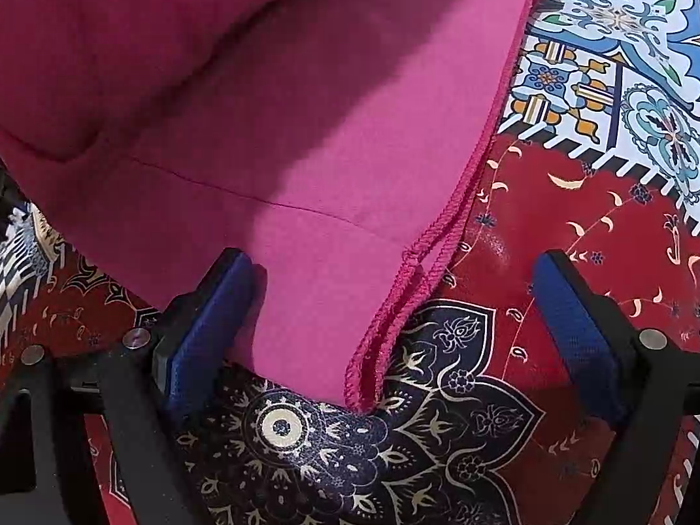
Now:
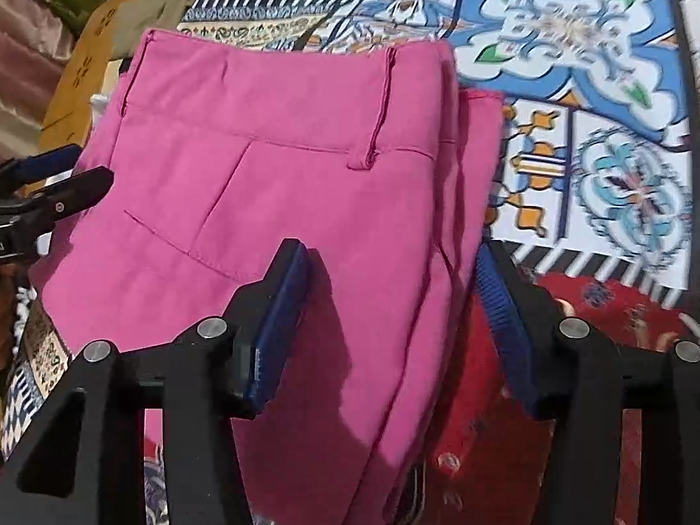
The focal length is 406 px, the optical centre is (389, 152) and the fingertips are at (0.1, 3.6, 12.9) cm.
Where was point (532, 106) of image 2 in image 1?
[588, 55]
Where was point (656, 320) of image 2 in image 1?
[687, 240]
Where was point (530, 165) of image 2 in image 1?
[586, 92]
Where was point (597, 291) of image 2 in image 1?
[640, 192]
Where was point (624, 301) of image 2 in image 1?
[662, 206]
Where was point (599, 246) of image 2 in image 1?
[642, 160]
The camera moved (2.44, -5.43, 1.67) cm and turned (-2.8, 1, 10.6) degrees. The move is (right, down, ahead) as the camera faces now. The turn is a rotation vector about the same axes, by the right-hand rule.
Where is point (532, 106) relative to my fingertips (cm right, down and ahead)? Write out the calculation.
Same point in image 1: (588, 55)
Lens distortion: too large to triangulate
Estimated depth ≈ 16.1 cm
Right of the camera ≈ 5.9 cm
Down from the camera ≈ -1.9 cm
Offset = (right, down, depth) − fingertips = (5.9, -1.9, 16.1) − (0.1, 3.6, 12.9) = (5.8, -5.5, 3.2) cm
Between the fingers? no
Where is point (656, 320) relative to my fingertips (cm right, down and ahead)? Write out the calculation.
Same point in image 1: (687, 240)
Lens distortion: too large to triangulate
Estimated depth ≈ 11.3 cm
Right of the camera ≈ 9.6 cm
Down from the camera ≈ 6.0 cm
Offset = (right, down, depth) − fingertips = (9.6, 6.0, 11.3) − (0.1, 3.6, 12.9) = (9.5, 2.4, -1.6) cm
Between the fingers? no
